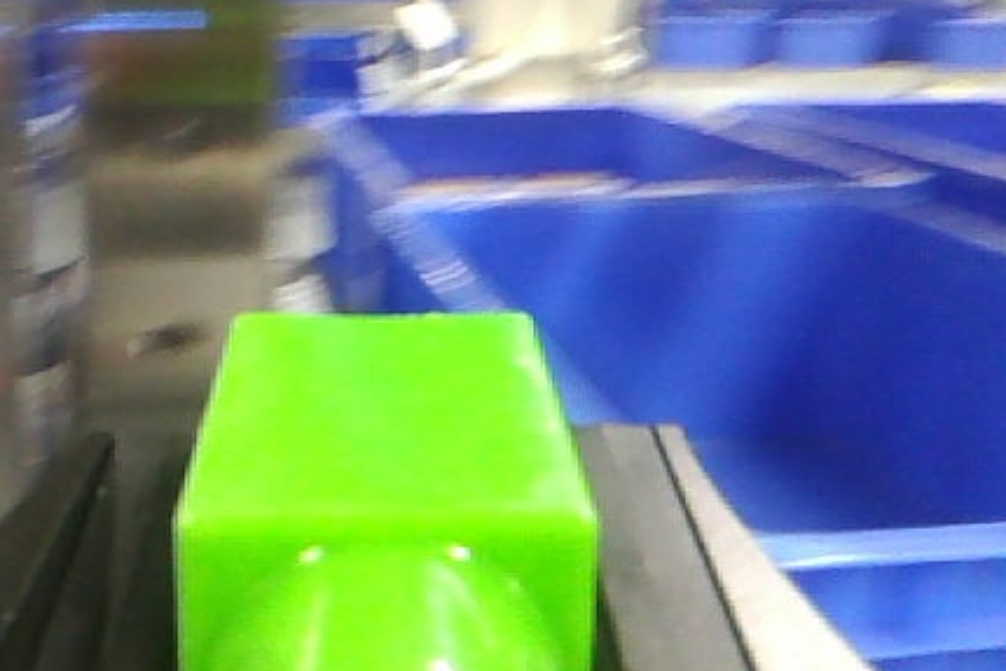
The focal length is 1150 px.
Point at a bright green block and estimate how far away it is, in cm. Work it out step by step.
Position in the image: (384, 522)
Edges: (178, 552), (595, 552)
Size in the image = 595 - 178 = 417 px
Physical size: about 3.2 cm
Depth = focal length * physical size / size in the image = 1150 * 3.2 / 417 = 8.8 cm
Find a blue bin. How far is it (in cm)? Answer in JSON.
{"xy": [899, 386], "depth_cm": 67.2}
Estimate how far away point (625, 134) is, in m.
1.103
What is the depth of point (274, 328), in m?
0.116
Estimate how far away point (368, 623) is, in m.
0.082
